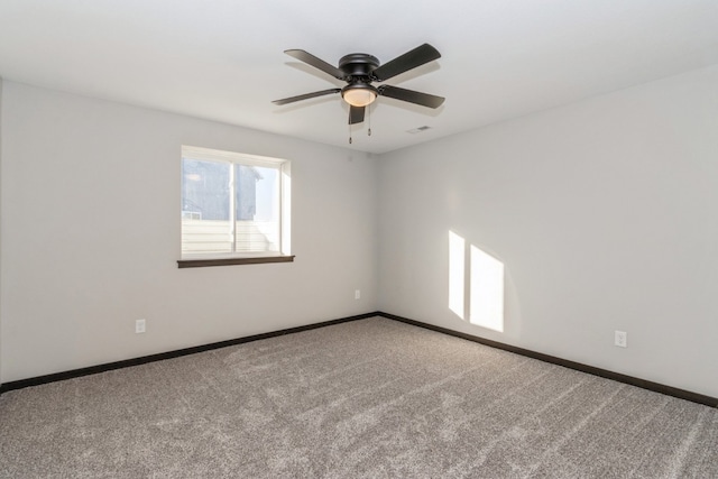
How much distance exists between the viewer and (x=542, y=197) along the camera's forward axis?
11.2ft

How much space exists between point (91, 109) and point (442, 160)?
358 centimetres

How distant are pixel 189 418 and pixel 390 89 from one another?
2.50 m

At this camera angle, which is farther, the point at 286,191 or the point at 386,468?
the point at 286,191

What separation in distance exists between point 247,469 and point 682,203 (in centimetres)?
340

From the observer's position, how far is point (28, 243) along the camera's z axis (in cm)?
281

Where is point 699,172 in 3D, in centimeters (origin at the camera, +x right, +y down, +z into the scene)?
(244, -48, 254)

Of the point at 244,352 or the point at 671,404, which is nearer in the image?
the point at 671,404

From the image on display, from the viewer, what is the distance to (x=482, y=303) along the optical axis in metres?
3.90

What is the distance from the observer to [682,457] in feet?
6.31

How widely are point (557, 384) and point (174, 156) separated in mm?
4013

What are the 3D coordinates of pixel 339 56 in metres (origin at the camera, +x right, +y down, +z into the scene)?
(-0.13, -1.22, 2.36)

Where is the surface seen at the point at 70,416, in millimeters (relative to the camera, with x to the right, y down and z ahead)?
(-1910, 1172, 2334)

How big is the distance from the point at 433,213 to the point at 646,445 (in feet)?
9.69

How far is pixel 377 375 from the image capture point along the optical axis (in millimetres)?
3043

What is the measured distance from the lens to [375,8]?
1.86m

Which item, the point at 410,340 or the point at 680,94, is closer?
the point at 680,94

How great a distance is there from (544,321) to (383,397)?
5.99 ft

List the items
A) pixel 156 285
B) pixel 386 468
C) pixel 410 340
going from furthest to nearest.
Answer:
1. pixel 410 340
2. pixel 156 285
3. pixel 386 468

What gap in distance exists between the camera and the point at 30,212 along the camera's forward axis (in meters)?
2.82

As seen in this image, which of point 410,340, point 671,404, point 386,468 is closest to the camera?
point 386,468

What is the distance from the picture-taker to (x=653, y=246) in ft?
9.00

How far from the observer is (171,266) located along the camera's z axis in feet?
11.4
